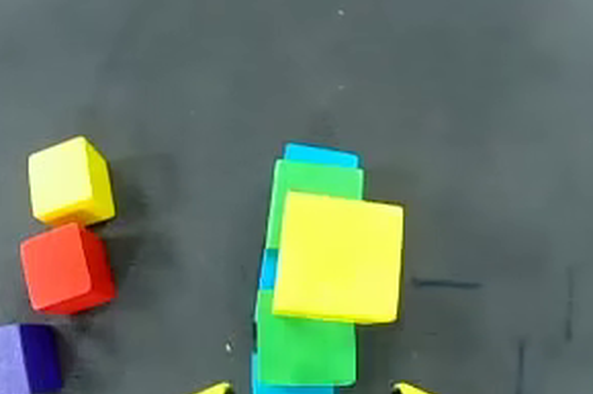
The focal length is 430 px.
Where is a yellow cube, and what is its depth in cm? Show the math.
Pixel: (340, 248)
Opposite edges: (333, 319), (348, 199)
Span in pixels = √((348 - 333)² + (319 - 199)²) = 121 px
Physical span ≈ 3.0 cm
Depth = focal length × physical span / span in pixels = 430 × 3.0 / 121 = 10.7 cm
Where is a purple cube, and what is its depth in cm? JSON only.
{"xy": [17, 362], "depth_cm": 13.6}
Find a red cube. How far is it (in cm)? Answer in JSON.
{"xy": [66, 270], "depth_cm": 14.9}
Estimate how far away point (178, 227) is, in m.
0.190
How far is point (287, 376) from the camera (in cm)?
12.4
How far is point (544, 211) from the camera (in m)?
0.217
